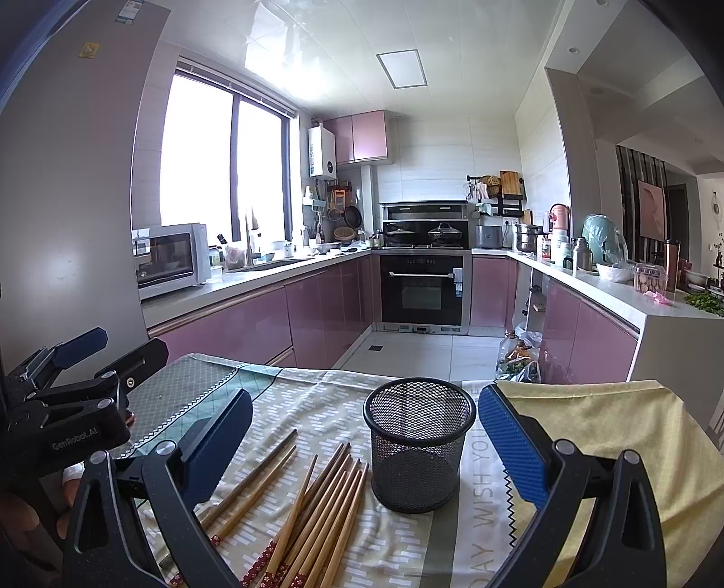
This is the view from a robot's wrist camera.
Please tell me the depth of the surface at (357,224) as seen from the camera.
The camera sees the surface at (357,224) at a depth of 2.96 metres.
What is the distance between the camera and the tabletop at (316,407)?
From the viewpoint of this photo, the tabletop at (316,407) is 0.37 metres away.
